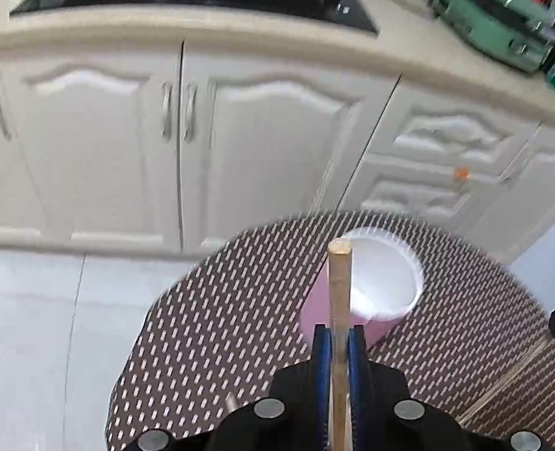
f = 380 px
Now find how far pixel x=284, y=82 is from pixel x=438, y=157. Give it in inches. ~16.1 in
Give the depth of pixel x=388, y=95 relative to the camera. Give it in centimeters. ~67.5 cm
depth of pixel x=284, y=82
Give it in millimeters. ~652 mm
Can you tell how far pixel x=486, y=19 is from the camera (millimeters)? ~670 mm
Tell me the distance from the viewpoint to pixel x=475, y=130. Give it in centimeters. ~74.0 cm
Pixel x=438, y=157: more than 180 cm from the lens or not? No
